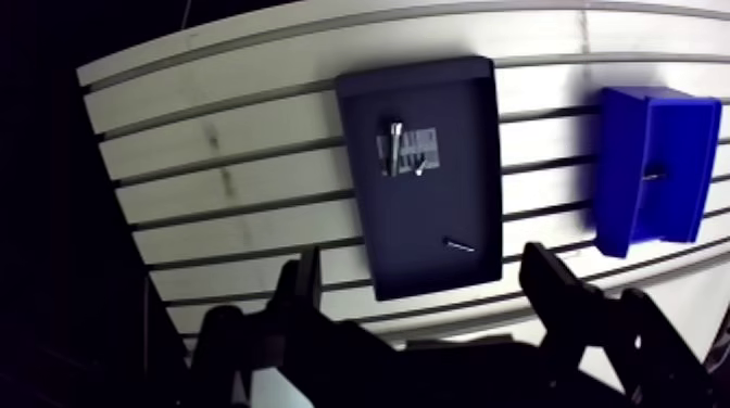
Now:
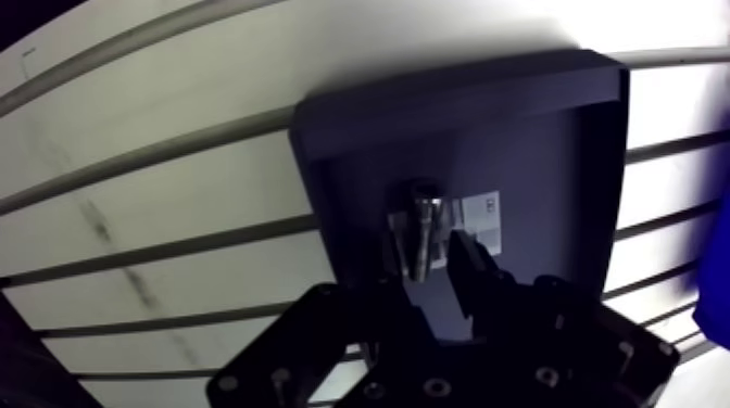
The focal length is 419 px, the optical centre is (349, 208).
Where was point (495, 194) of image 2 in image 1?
[433, 130]
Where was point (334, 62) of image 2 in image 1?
[354, 59]
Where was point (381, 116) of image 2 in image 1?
[374, 79]
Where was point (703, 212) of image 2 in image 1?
[582, 162]
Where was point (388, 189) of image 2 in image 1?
[377, 122]
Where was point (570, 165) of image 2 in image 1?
[475, 117]
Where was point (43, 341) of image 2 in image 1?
[134, 234]
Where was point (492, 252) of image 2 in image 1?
[433, 165]
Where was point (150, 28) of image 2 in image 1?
[266, 34]
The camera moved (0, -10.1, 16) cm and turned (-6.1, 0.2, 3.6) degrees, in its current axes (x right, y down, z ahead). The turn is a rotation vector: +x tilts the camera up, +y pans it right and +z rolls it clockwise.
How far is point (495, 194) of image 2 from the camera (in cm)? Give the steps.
Same point in image 1: (433, 130)
Lens distortion: too large to triangulate
Depth ≈ 17.5 cm
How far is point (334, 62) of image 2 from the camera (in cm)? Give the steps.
Same point in image 1: (354, 59)
Lens distortion: too large to triangulate
Depth ≈ 15.0 cm
